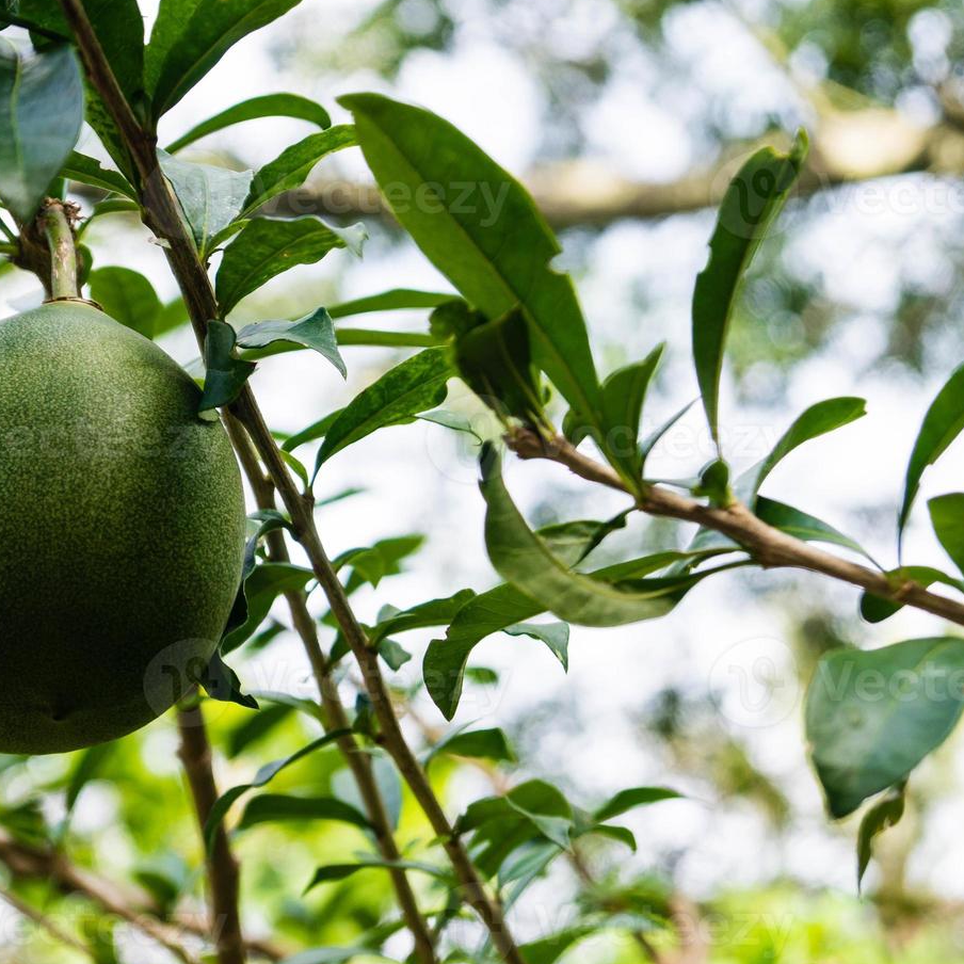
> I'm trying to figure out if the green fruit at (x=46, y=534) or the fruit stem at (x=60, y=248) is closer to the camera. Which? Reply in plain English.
The green fruit is nearer.
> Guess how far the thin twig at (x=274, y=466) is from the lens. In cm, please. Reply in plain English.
I'd say 52.2 cm.
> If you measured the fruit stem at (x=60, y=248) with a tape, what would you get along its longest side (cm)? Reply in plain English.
3.0 cm end to end.
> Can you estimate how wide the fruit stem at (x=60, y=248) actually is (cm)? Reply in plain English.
About 0.8 cm, judging by the image.
